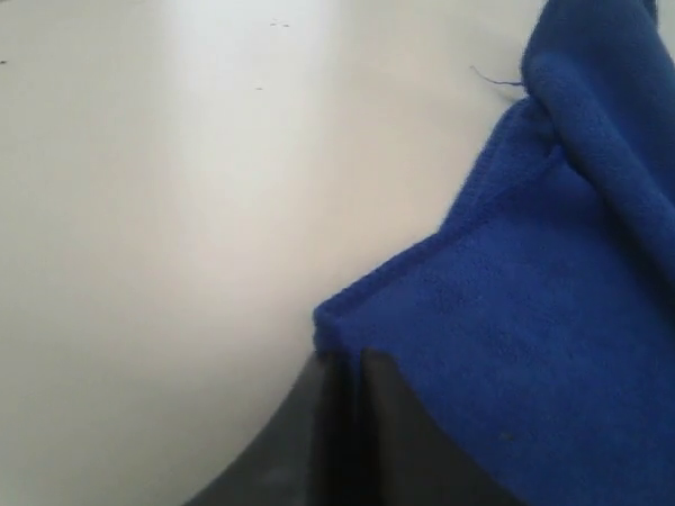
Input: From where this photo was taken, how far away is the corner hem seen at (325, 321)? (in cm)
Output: 15.5cm
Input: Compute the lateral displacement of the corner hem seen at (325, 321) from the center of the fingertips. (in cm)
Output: 0.6cm to the left
